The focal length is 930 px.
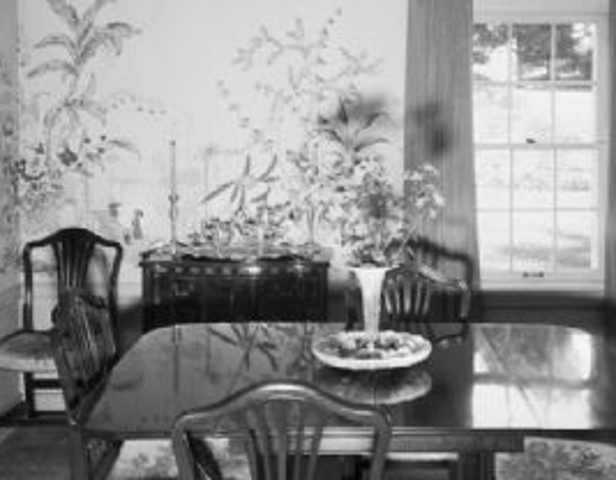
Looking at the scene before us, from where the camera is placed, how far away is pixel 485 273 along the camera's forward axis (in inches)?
219

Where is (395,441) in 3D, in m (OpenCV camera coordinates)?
(0.25, 0.57, 2.74)

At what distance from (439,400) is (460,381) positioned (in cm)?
23

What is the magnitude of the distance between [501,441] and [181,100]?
129 inches

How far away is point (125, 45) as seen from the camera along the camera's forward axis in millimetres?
5363

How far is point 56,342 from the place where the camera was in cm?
317

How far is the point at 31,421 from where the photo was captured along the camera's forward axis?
203 inches

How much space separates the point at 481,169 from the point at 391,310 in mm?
1614

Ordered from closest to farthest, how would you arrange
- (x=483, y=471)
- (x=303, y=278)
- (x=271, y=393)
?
(x=271, y=393)
(x=483, y=471)
(x=303, y=278)

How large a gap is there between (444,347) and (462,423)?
35.3 inches

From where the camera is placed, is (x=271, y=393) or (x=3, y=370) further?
(x=3, y=370)

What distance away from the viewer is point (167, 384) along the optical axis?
3.20 meters

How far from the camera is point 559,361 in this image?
11.3 feet

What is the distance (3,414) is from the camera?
205 inches

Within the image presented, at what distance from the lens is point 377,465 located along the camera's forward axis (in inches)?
97.0

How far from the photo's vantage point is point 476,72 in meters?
5.44

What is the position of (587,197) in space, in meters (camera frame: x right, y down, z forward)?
(1.68, -0.26, 5.54)

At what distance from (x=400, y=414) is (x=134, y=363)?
1100mm

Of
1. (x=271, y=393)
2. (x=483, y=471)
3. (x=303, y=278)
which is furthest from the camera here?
(x=303, y=278)

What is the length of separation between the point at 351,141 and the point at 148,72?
4.07ft

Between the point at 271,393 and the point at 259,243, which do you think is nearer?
the point at 271,393

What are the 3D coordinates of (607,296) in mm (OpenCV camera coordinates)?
(1719, 319, 5327)

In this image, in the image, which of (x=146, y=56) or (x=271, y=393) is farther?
(x=146, y=56)
